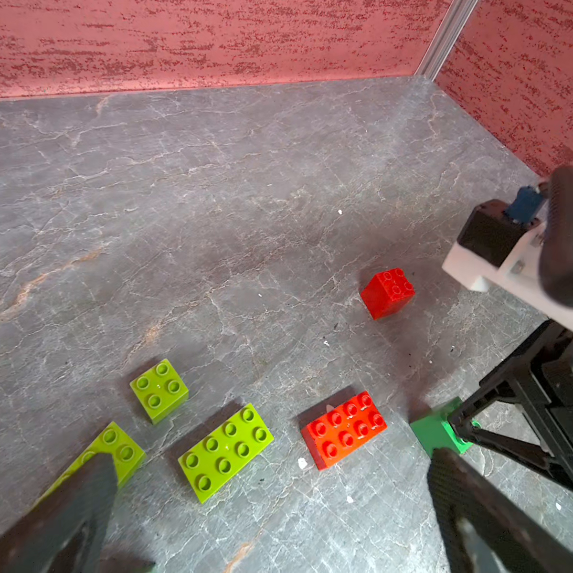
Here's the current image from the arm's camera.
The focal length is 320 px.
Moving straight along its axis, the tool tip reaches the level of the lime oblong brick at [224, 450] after 9.3 cm.
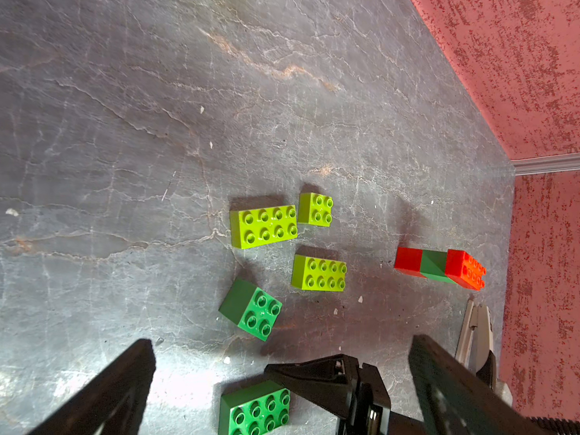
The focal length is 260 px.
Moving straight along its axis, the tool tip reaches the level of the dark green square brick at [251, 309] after 8.9 cm.
